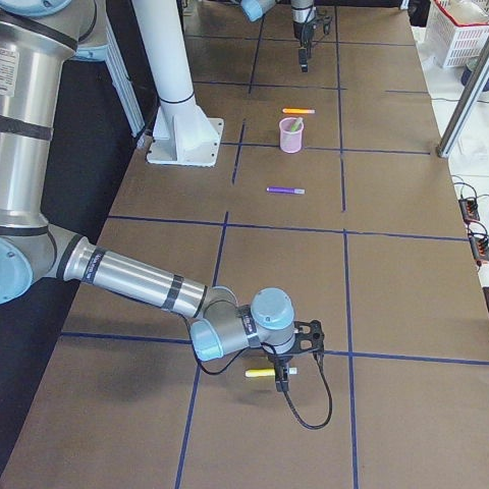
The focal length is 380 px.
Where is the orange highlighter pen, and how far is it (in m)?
(286, 110), 1.599 m
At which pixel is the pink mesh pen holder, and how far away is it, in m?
(291, 143), 1.439 m
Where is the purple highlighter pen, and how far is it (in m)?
(295, 191), 1.336 m
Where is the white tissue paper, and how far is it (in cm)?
(467, 145), 162.5 cm
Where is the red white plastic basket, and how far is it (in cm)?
(460, 33), 180.5 cm
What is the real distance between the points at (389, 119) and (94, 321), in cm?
133.5
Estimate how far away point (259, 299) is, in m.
0.691
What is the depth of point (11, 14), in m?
0.502
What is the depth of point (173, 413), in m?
0.925
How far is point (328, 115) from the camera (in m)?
1.584
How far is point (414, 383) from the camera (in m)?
0.962
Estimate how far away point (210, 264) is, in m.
1.167
